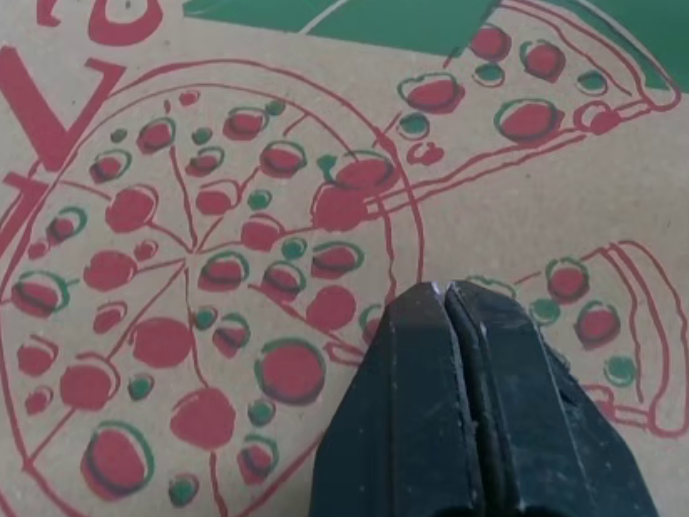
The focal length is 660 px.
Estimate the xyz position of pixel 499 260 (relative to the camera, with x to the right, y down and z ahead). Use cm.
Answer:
(2.5, 0.0, 10.5)

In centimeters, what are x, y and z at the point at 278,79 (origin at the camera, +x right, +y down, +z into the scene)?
(-1.3, -3.5, 13.1)

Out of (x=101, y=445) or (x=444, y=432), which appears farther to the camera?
(x=101, y=445)

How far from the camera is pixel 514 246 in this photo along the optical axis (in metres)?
0.11

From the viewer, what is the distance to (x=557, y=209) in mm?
110

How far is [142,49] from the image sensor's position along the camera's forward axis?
13.8 cm

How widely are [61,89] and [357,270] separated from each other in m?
0.07

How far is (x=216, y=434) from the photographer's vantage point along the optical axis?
94 millimetres

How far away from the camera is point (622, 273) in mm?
102

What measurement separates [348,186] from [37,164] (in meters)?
0.06

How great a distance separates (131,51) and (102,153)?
27 mm

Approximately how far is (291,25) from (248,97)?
2.2 cm

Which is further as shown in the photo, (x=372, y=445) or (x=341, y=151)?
(x=341, y=151)

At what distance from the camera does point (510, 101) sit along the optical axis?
0.12m

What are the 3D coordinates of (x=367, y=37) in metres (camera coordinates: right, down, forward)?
(0.005, -0.045, 0.135)

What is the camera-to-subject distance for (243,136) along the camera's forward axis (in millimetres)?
124

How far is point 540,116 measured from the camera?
0.12m

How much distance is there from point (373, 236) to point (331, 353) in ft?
0.07

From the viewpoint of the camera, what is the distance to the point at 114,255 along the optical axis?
0.366 feet

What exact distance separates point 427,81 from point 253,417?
7.1cm

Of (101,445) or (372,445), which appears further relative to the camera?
(101,445)
